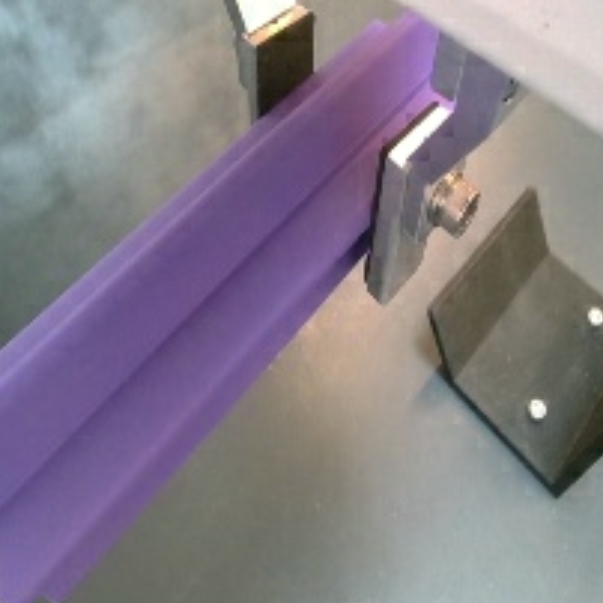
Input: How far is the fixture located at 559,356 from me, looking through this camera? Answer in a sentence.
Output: The range from the camera to the fixture located at 559,356 is 305 mm.
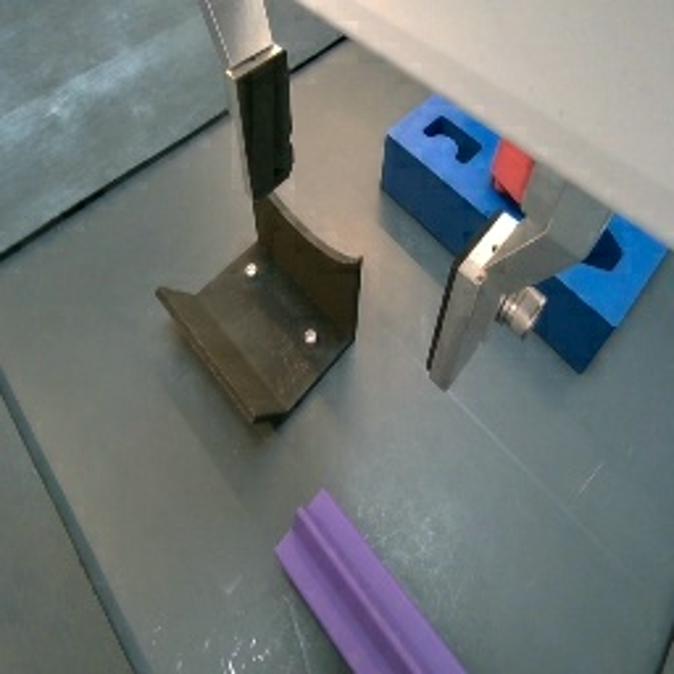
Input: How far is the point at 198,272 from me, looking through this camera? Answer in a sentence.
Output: The range from the camera to the point at 198,272 is 375 mm.
